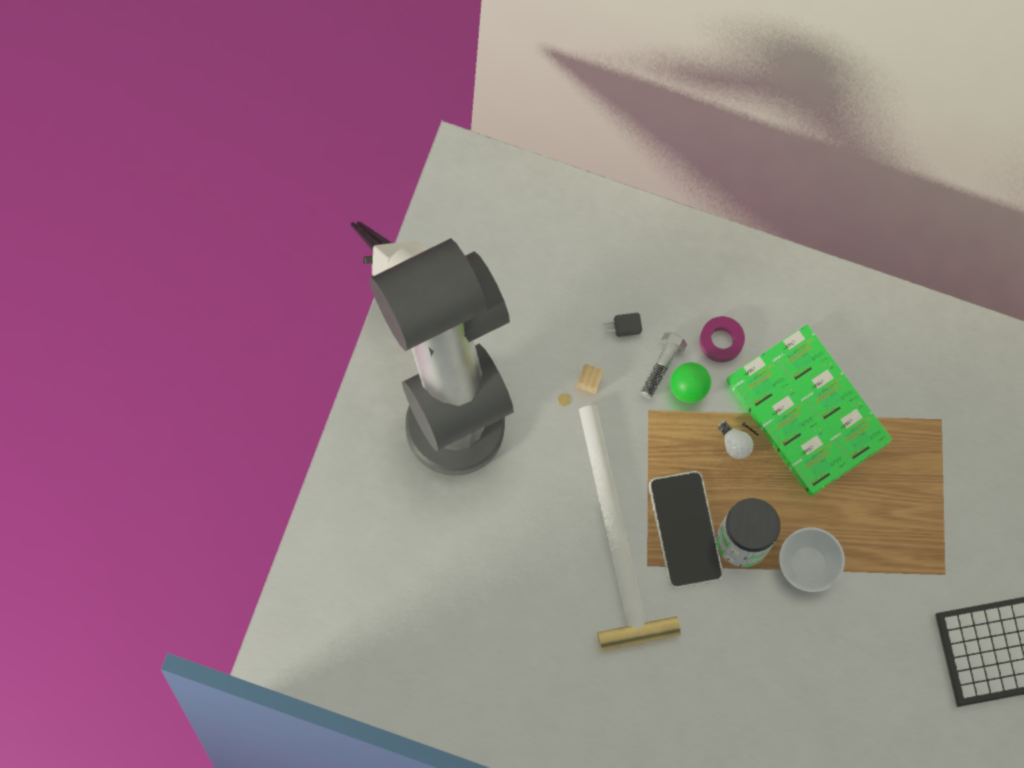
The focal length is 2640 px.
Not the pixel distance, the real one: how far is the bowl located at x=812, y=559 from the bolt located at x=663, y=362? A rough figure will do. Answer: 0.3 metres
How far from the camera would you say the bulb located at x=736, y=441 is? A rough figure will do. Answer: 3.6 metres
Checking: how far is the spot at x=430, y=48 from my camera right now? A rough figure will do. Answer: 4.5 metres
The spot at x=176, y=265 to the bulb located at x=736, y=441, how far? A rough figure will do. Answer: 1.2 metres
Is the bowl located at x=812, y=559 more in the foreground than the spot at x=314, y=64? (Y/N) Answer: Y
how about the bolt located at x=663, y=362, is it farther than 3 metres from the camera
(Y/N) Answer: Y
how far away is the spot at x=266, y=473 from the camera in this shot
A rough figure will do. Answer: 4.3 metres
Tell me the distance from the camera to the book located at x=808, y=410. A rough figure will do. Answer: 3.6 metres
